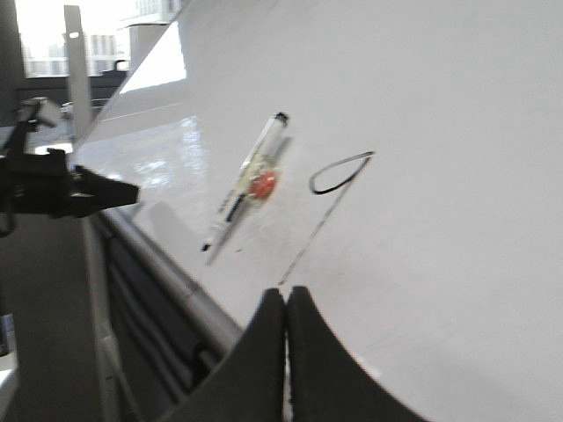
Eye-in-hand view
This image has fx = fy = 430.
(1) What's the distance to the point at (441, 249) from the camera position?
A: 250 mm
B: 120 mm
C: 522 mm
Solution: A
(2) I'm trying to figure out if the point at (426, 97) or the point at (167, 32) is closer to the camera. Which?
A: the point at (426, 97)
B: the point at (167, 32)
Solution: A
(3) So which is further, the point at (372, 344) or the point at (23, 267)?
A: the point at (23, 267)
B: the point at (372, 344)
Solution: A
